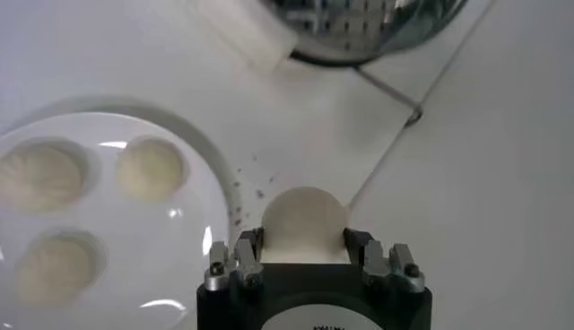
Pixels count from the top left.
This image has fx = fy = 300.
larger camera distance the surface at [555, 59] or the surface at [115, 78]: The surface at [555, 59].
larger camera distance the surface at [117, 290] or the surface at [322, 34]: The surface at [117, 290].
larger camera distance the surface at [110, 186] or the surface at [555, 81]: The surface at [555, 81].
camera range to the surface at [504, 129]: 65 centimetres.
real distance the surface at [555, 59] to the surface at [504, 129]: 23 centimetres.
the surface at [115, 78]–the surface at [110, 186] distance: 14 centimetres.
